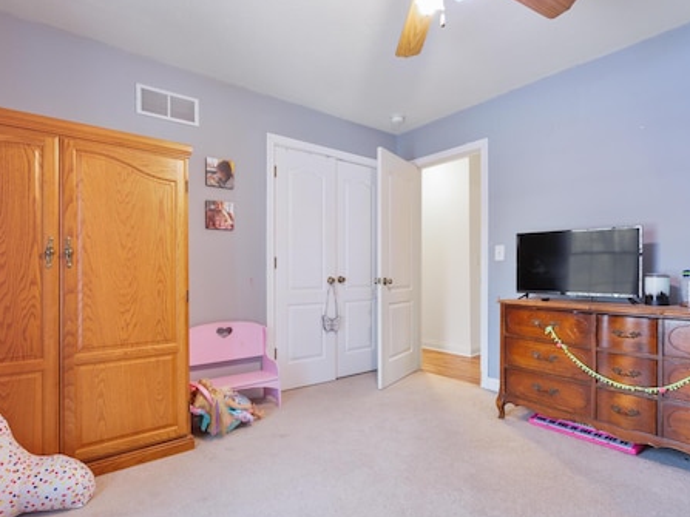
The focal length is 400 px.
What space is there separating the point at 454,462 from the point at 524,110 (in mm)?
2597

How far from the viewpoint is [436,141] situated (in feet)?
12.6

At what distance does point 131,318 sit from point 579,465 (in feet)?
7.95

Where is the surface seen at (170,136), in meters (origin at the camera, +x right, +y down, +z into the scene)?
(-1.24, -0.87, 2.92)

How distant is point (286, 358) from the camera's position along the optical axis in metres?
3.43

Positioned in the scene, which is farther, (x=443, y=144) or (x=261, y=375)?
(x=443, y=144)

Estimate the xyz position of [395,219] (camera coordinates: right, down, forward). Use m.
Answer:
(0.46, -0.34, 3.61)

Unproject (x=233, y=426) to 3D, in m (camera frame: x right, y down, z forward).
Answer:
(-0.70, 1.06, 2.54)

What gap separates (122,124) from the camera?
272 centimetres

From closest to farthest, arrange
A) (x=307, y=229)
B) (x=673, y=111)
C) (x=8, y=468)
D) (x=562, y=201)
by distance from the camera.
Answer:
1. (x=8, y=468)
2. (x=673, y=111)
3. (x=562, y=201)
4. (x=307, y=229)

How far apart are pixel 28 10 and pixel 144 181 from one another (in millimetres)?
1236

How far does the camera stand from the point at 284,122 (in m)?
3.48

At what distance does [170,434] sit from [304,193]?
6.97 ft

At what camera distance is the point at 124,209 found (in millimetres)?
2100

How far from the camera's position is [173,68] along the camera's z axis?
2930 millimetres

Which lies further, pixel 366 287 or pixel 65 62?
pixel 366 287

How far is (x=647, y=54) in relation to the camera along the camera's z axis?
8.22ft

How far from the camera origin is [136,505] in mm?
1733

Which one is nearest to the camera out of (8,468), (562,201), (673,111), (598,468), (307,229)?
(8,468)

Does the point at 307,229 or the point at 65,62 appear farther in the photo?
the point at 307,229

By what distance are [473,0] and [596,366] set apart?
2115 millimetres

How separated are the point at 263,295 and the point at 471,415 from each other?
5.95ft

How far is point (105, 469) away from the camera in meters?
1.99
